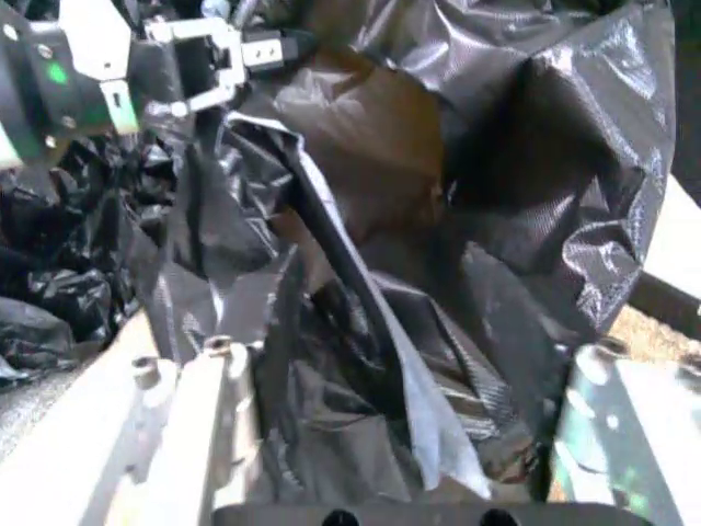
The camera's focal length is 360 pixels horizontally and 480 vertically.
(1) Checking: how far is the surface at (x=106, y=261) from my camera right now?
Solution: Approx. 68.0 cm
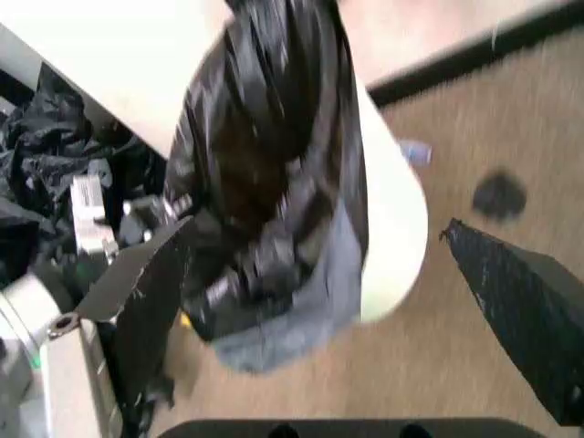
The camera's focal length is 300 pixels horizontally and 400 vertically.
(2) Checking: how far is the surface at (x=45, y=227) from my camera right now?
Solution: Approx. 73.2 cm
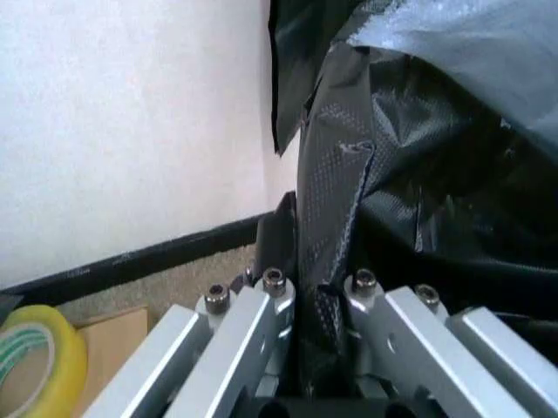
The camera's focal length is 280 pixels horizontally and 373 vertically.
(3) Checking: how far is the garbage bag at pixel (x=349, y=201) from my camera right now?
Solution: Approx. 9.6 cm
